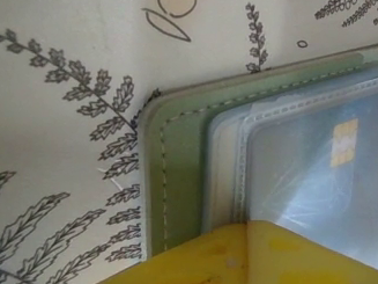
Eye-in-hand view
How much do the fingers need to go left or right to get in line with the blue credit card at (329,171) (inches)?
Right: 0.8 inches

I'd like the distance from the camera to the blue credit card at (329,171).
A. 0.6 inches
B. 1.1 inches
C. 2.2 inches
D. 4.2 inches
D

